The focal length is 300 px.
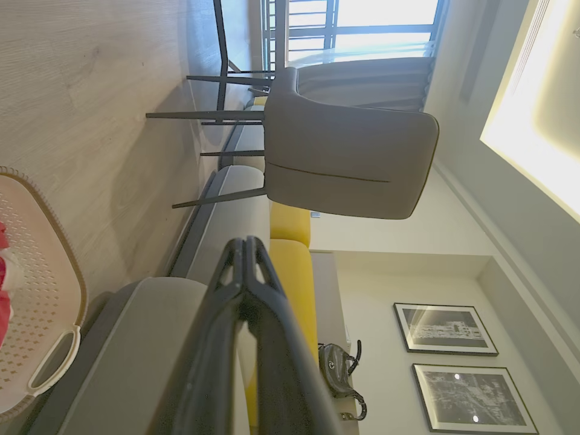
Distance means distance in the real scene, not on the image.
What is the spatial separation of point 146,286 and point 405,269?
269.6 cm

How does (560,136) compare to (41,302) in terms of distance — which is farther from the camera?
(560,136)

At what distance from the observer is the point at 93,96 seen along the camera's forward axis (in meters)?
0.681

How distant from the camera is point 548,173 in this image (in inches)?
91.10

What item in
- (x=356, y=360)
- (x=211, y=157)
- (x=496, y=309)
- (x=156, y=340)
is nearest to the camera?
(x=156, y=340)

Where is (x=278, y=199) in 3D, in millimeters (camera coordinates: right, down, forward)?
(-49, -79, 1216)

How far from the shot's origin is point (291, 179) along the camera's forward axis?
110.8 cm

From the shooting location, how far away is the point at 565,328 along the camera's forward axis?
2181 mm

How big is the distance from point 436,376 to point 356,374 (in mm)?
567

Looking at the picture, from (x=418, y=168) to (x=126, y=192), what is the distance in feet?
2.976

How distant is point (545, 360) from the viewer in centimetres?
221.4

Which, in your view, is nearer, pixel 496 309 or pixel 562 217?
pixel 562 217

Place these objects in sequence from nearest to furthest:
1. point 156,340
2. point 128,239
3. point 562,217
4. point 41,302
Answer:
point 41,302
point 156,340
point 128,239
point 562,217

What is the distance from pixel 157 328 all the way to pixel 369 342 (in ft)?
7.173

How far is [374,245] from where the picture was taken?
293.1 cm

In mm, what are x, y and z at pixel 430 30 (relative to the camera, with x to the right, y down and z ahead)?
(1725, -2309, 3700)

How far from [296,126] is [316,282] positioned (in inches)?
71.65

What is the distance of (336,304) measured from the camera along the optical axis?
7.929ft

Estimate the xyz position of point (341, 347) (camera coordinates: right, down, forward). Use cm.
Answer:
(34.9, 89.6, 210.7)

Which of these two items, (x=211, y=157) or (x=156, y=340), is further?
(x=211, y=157)

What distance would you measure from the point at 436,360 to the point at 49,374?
8.472 feet

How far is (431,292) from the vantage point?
2.860 meters

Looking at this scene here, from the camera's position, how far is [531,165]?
2464 millimetres
